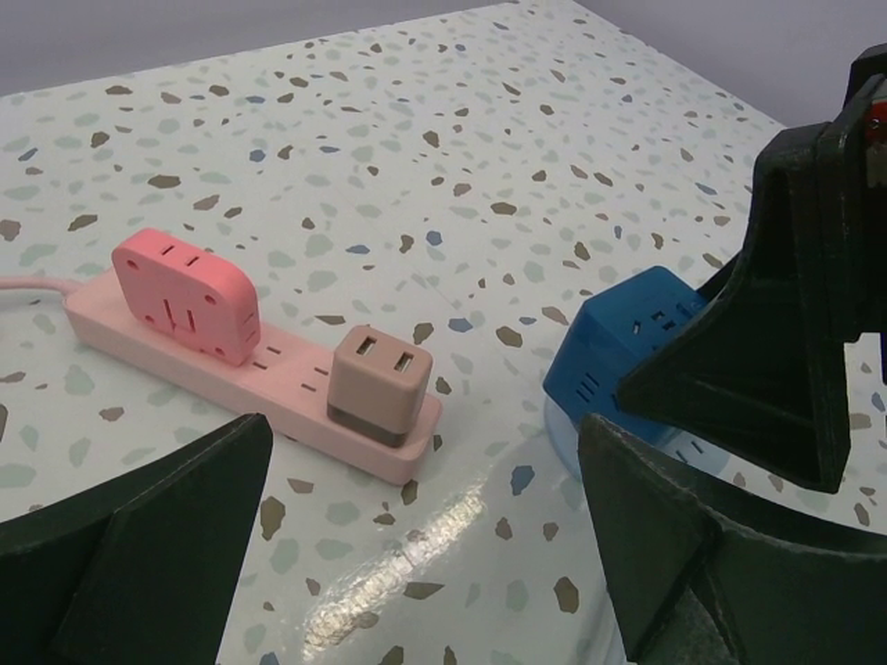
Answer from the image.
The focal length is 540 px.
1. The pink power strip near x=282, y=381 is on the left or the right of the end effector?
Easy: left.
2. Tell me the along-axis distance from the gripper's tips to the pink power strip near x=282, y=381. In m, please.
Roughly 0.081 meters.
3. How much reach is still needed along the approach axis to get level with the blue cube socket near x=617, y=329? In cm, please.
I'd say 6.8 centimeters.
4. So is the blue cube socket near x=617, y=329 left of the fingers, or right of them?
Pretty sure it's right.
